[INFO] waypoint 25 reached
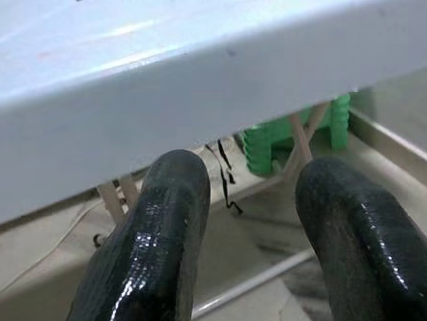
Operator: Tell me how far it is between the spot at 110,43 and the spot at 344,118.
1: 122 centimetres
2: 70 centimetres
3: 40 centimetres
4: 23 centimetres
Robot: 1
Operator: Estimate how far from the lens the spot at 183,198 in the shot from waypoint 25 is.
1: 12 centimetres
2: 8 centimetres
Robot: 2
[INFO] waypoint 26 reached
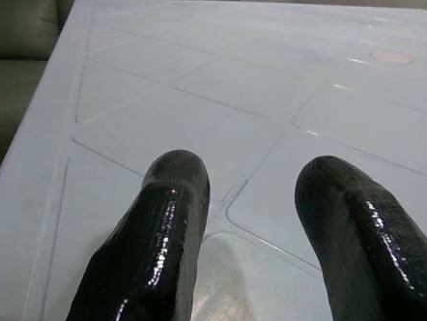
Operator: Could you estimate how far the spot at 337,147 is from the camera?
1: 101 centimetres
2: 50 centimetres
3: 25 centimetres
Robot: 3
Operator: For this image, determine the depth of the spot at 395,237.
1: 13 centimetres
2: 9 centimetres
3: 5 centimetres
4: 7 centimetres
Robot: 4
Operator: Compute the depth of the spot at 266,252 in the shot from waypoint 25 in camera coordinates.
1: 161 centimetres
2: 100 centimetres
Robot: 2
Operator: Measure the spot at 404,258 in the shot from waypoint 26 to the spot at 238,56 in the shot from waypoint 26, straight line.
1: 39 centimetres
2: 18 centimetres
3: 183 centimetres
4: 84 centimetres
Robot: 1
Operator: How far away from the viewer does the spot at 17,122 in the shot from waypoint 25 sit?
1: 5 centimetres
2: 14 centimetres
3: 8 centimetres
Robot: 2
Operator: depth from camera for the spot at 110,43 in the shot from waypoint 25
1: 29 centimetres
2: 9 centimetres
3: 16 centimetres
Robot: 3
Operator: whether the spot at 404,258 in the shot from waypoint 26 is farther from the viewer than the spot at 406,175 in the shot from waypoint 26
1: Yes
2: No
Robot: 2
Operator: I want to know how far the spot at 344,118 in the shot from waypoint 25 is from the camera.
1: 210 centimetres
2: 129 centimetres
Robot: 2
